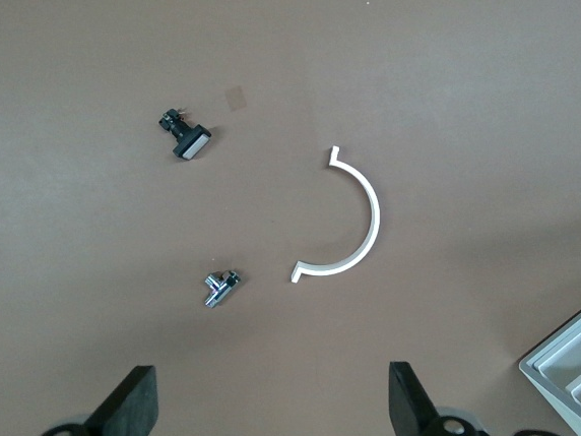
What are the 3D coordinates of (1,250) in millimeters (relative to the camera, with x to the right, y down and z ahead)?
(-409, 46, 562)

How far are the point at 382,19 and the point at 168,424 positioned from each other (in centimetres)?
65.5

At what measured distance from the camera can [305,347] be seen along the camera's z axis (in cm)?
57.4

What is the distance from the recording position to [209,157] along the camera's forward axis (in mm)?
543

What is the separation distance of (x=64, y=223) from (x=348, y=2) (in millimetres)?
491

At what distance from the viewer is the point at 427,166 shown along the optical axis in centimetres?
54.0

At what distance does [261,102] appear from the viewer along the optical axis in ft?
1.750

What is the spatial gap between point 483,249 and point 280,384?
14.02 inches

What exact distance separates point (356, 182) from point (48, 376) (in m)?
0.534

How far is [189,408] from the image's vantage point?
1.928 feet

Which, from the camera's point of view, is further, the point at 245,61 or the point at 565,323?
the point at 565,323

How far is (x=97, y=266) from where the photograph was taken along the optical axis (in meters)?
0.563

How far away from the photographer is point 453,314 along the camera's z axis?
56.5 cm

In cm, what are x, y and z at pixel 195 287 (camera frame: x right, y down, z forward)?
(-13.6, 9.9, 56.5)

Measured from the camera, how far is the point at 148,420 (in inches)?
5.68

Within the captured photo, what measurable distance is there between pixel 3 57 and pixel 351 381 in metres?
0.659

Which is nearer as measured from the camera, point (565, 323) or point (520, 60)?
point (520, 60)

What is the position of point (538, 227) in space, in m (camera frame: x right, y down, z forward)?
(0.354, 0.013, 0.548)

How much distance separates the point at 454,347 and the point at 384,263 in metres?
0.167

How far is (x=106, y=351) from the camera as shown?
578 mm
